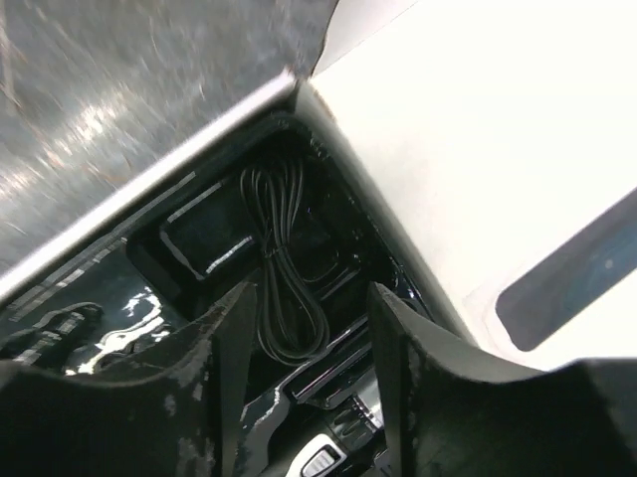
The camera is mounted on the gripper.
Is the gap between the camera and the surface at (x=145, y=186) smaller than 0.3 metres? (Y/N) Y
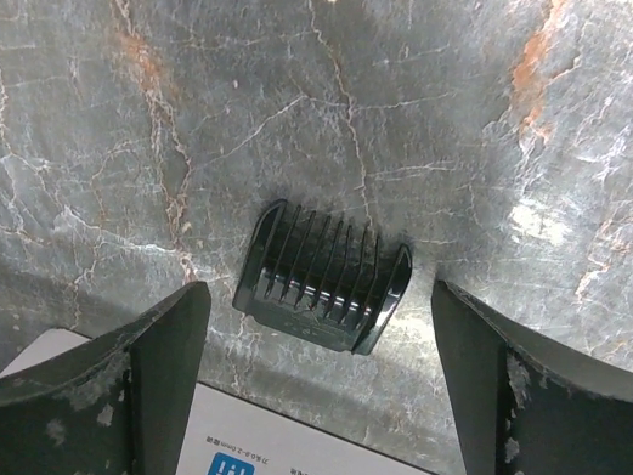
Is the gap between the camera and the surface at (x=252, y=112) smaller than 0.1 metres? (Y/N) N
